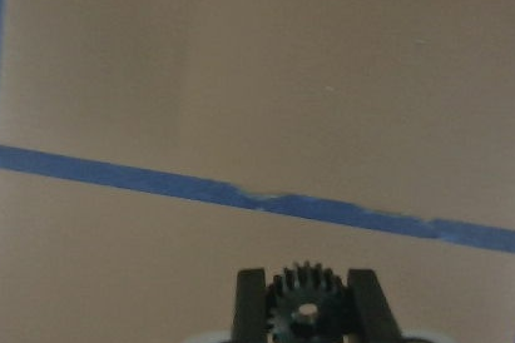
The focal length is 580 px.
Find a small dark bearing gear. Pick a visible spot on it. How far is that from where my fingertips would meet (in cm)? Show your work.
Where the fingertips would meet: pixel (306, 306), depth ≈ 16.0 cm
Small dark bearing gear: pixel (306, 296), depth ≈ 14.3 cm
Ahead = object depth - fingertip depth = 14.3 - 16.0 = -1.7 cm
Right of the fingertips ≈ -0.1 cm
Down from the fingertips ≈ -0.9 cm
Distance = √(ahead² + right² + down²) = √((-1.7)² + (-0.1)² + (-0.9)²) = 1.9 cm
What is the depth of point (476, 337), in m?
0.253
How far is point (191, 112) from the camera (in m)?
0.235
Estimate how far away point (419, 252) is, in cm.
24.6
